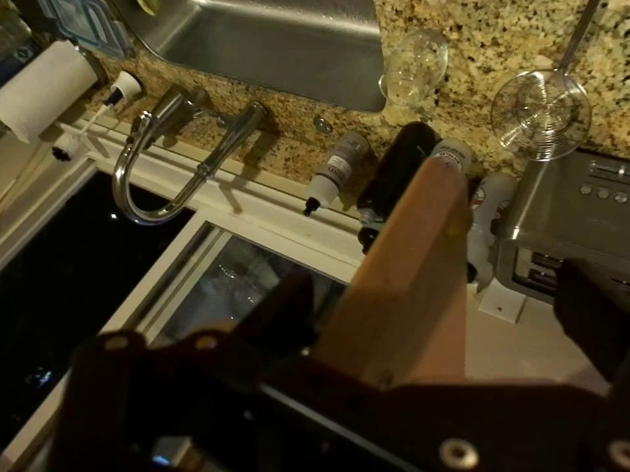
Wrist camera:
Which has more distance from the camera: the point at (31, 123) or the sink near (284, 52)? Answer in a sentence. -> From the camera's viewpoint, the farther of the sink near (284, 52) and the point at (31, 123) is the point at (31, 123).
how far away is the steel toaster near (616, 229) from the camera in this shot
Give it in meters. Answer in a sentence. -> Looking through the camera, the steel toaster near (616, 229) is about 0.644 m away.
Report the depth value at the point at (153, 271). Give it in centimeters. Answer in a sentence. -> The camera sees the point at (153, 271) at a depth of 120.7 cm.
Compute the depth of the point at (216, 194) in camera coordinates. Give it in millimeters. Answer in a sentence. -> Looking through the camera, the point at (216, 194) is about 1234 mm away.
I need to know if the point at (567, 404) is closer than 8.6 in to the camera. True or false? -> True.
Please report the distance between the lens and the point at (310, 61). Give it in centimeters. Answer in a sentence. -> In camera coordinates, the point at (310, 61) has a depth of 112.5 cm.
